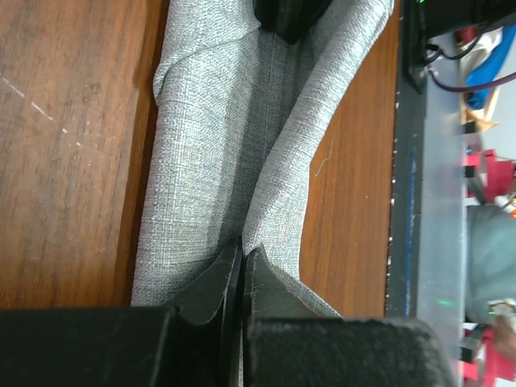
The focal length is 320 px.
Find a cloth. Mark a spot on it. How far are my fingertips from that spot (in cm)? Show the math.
Where the fingertips would meet: pixel (245, 248), depth ≈ 14.8 cm
Cloth: pixel (492, 227), depth ≈ 92.7 cm
Forward = object depth - fingertip depth = 92.7 - 14.8 = 77.9 cm
Right of the fingertips ≈ 69.1 cm
Down from the fingertips ≈ 7.0 cm
Total distance = √(forward² + right² + down²) = √(77.9² + 69.1² + 7.0²) = 104.4 cm
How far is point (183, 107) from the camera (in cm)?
12.0
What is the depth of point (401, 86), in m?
0.378
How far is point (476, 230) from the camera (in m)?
0.942
